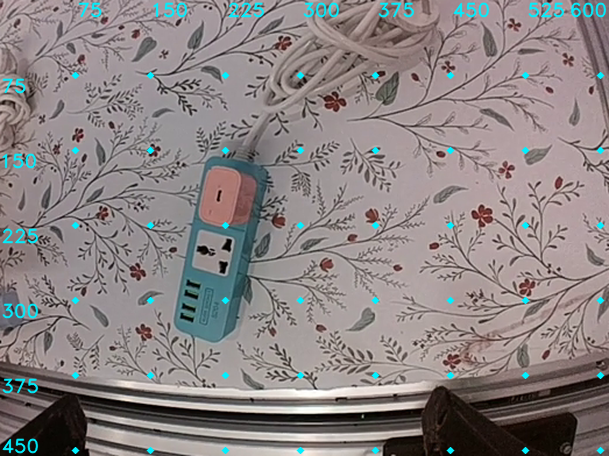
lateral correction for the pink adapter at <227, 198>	left
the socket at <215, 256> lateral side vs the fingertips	left
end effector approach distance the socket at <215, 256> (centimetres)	22.5
